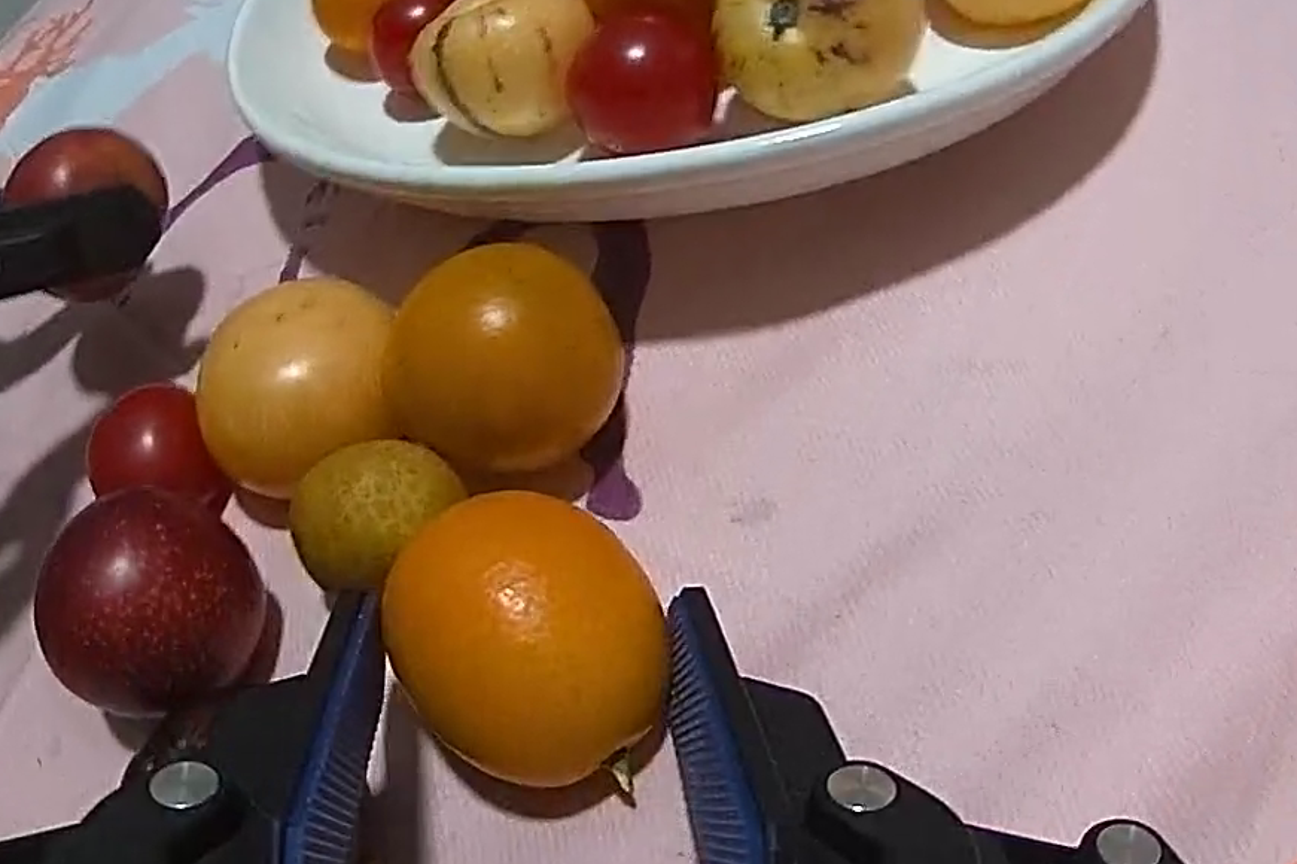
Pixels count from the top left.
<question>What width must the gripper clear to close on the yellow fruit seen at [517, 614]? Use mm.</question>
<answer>The yellow fruit seen at [517, 614]: about 33 mm.</answer>
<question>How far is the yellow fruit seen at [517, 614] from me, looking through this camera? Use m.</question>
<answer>Roughly 0.107 m.</answer>
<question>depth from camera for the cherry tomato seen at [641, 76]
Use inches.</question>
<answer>The camera is 6.5 in from the cherry tomato seen at [641, 76].</answer>
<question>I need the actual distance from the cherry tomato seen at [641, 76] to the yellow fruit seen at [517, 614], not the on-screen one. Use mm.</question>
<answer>About 106 mm apart.</answer>
